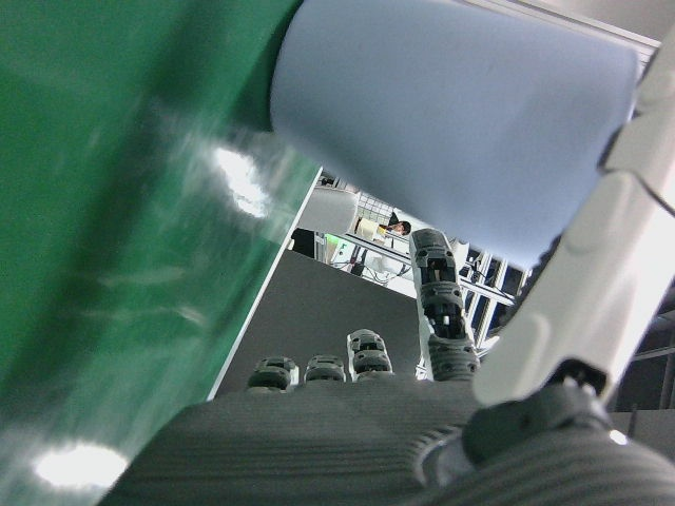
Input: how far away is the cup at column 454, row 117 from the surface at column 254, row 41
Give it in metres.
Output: 0.050 metres
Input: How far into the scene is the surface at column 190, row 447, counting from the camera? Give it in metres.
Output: 0.079 metres
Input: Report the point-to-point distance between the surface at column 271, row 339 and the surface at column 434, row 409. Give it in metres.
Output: 0.501 metres
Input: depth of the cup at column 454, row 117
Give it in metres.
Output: 0.115 metres
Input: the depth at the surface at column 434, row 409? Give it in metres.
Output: 0.087 metres
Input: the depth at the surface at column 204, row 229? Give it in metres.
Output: 0.136 metres
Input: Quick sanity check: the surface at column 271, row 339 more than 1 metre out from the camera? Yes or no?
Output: no
